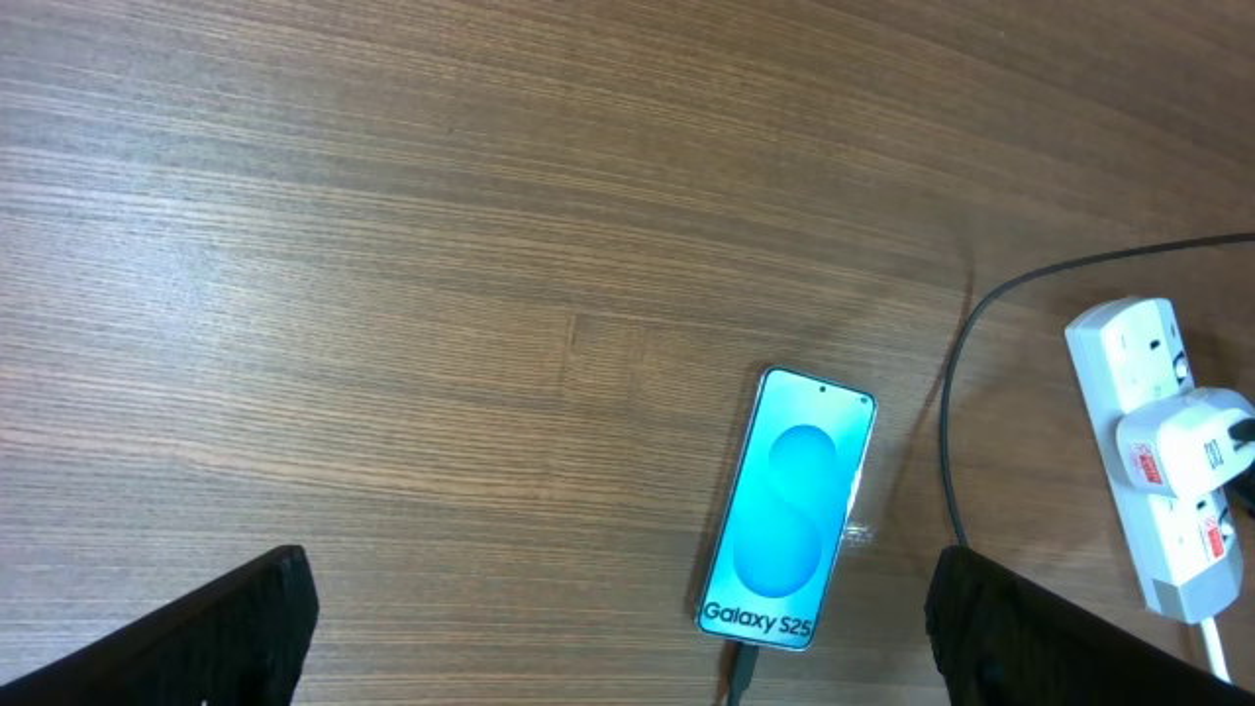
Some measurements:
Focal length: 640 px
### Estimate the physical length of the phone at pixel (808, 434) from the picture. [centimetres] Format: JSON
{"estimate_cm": 14.4}

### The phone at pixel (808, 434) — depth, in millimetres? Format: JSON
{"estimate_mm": 341}

